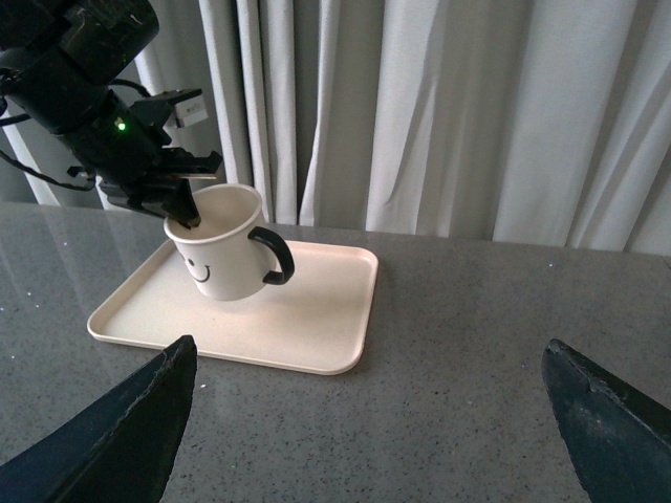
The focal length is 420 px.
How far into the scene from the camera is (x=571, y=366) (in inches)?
3.47

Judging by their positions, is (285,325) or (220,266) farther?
(285,325)

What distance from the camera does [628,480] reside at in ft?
0.243

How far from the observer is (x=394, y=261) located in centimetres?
56.7

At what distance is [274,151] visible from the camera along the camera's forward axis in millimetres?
595

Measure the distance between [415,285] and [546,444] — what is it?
0.229 m

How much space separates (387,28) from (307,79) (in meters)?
0.118

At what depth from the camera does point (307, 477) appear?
318 mm

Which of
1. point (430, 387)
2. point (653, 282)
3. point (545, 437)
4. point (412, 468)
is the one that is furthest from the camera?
point (653, 282)

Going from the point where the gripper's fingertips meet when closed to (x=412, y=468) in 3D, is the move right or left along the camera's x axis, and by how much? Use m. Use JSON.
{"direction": "right", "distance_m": 0.052}

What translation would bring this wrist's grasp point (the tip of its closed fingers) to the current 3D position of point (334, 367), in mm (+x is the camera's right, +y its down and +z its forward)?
(-9, 86, 308)

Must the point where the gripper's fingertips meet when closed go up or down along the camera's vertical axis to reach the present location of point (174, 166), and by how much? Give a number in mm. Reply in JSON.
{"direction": "up", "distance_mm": 98}

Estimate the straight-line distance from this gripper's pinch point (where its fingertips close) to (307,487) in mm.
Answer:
261

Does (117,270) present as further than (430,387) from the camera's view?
Yes

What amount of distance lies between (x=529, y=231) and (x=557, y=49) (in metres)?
0.236

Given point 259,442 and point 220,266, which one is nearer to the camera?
point 259,442

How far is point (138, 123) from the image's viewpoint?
330 millimetres

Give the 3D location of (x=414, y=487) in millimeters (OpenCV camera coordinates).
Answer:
(59, 174, 311)

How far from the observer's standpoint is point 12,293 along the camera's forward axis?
50.8 cm

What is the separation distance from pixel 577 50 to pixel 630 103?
0.293 feet

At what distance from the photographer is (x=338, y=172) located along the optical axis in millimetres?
612

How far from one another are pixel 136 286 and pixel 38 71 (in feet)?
0.988

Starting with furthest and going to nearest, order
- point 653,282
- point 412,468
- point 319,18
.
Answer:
point 653,282 > point 319,18 > point 412,468

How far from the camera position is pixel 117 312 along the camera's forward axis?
477 millimetres

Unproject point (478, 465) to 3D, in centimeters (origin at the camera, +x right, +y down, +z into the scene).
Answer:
(11.2, 16.4, 32.5)

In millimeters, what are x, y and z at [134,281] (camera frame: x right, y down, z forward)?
(-251, 31, 517)

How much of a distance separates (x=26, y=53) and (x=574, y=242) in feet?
2.075
